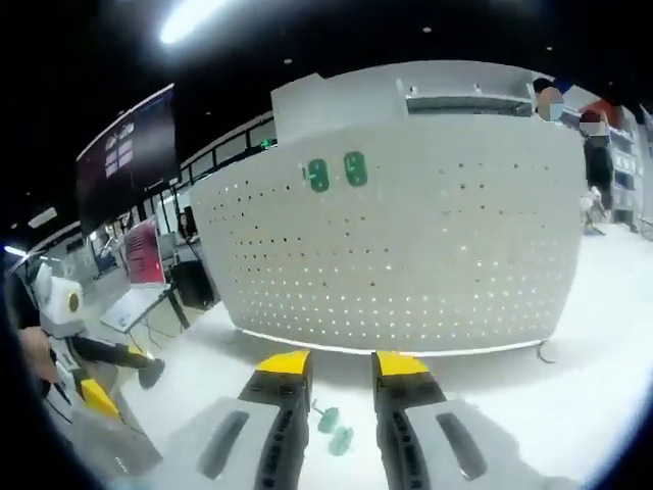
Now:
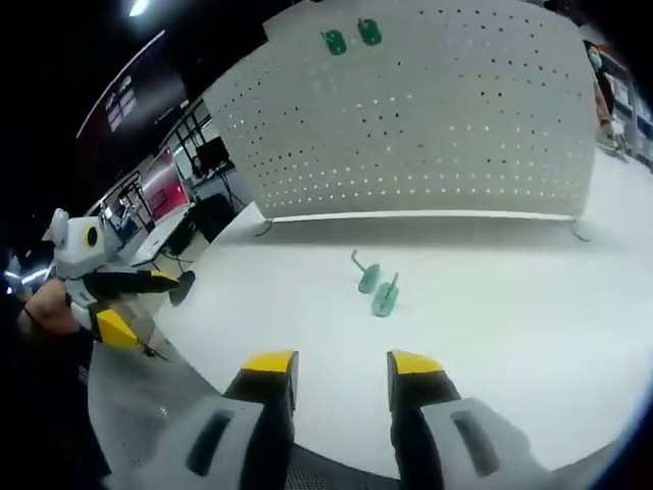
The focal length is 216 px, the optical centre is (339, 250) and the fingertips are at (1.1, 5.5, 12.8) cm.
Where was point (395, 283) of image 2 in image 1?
[352, 427]
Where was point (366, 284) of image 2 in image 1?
[325, 424]
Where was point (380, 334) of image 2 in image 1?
[334, 469]
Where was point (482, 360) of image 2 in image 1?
out of view
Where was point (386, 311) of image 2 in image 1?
[342, 451]
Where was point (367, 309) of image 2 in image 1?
[325, 448]
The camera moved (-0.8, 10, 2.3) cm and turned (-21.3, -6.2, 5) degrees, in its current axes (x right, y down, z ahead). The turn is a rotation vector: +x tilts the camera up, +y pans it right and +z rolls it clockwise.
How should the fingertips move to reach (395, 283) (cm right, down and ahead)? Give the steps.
Match in image 1: (352, 427)
Lens distortion: too large to triangulate
Depth by eye: about 27.2 cm
Right of the camera: about 7.3 cm
Down from the camera: about 4.3 cm
Offset = (right, down, depth) - fingertips = (7.3, 4.3, 27.2) - (1.1, 5.5, 12.8) = (6.2, -1.2, 14.4) cm
Between the fingers? no
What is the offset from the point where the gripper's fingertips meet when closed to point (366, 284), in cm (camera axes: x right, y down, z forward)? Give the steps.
Match in image 1: (325, 424)
Lens distortion: too large to triangulate
Depth by eye: about 28.1 cm
Right of the camera = (x - centre x) * depth / focal length = (366 - 339) * 28.1 / 216 = 3.5 cm
Down from the camera = (y - centre y) * depth / focal length = (284 - 250) * 28.1 / 216 = 4.4 cm
Offset = (right, down, depth) - fingertips = (3.5, 4.4, 28.1) - (1.1, 5.5, 12.8) = (2.4, -1.1, 15.3) cm
Between the fingers? no
